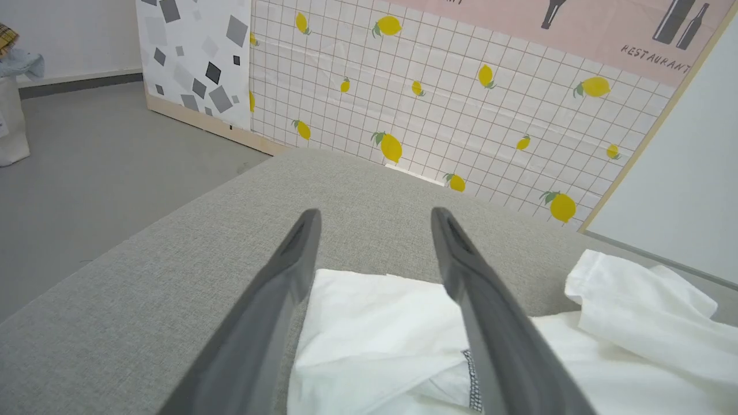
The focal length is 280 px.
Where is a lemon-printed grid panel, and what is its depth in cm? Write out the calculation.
Location: (439, 98)
Opposite edges: (252, 46), (628, 158)
Size in pixels = √((628 − 252)² + (158 − 46)²) = 392 px
Physical size ≈ 121.8 cm
Depth = focal length × physical size ÷ size in pixels = 280 × 121.8 ÷ 392 = 87.0 cm
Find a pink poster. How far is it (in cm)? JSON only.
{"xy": [576, 29], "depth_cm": 68.6}
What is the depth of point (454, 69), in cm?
80.8
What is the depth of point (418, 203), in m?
0.38
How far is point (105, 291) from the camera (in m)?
0.21
